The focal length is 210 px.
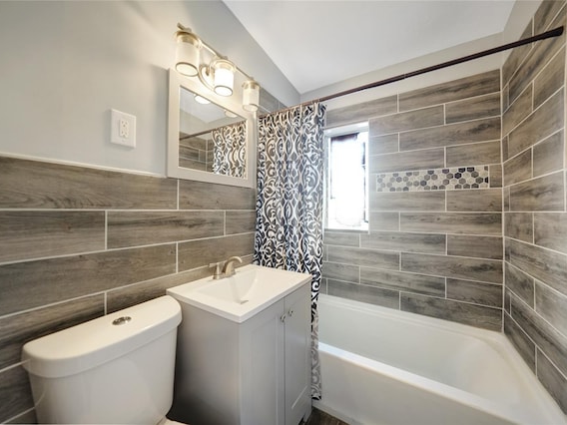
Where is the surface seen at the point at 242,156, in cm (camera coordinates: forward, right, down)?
(147, -29, -39)

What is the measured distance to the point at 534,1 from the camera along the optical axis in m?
1.13

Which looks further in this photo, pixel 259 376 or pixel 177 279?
pixel 177 279

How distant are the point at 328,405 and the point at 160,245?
1368mm

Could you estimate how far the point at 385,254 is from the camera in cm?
184

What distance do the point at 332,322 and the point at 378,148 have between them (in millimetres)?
1615

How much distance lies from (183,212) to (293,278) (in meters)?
0.70

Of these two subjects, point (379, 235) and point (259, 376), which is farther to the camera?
point (379, 235)

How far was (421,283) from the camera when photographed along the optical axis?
5.63 ft

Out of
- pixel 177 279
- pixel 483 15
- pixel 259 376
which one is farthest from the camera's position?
pixel 483 15

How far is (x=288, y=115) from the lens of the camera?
1484 millimetres

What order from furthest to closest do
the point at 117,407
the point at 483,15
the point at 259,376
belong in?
the point at 483,15 → the point at 259,376 → the point at 117,407

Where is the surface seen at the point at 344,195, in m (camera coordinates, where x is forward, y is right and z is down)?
(2.09, 0.60, -0.17)

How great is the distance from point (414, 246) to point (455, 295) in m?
0.43

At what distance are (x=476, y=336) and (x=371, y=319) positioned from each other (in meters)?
0.67

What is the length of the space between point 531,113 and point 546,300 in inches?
37.7

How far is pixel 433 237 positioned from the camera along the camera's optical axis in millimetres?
1681

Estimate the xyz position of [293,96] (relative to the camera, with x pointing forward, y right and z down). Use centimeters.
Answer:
(211, 10, -116)

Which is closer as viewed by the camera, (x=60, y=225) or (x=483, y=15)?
(x=60, y=225)

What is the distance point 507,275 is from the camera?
143 centimetres

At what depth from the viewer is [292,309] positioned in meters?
1.08

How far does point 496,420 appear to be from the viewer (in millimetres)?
899

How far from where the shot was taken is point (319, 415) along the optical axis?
129 cm
